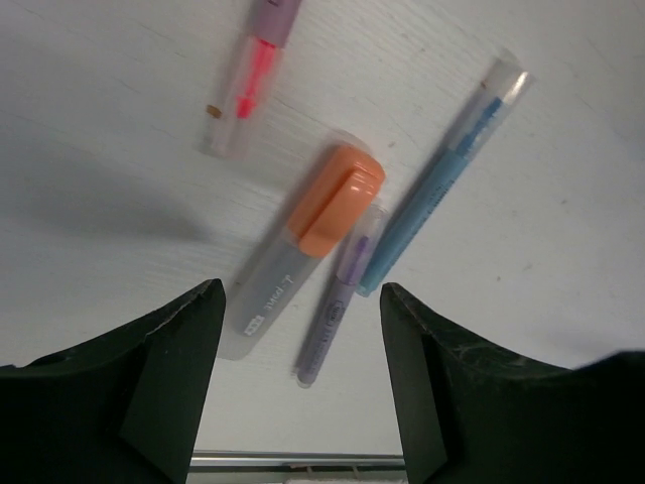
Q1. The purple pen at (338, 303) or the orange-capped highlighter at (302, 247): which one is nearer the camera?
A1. The orange-capped highlighter is nearer the lens.

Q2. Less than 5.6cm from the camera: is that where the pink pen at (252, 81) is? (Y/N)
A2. N

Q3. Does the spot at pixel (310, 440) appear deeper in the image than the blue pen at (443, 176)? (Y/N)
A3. Y

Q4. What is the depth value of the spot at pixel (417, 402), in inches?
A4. Roughly 3.8in.

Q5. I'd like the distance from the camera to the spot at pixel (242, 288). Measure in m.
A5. Roughly 0.180m.

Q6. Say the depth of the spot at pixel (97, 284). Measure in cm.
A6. 16.4cm, roughly.

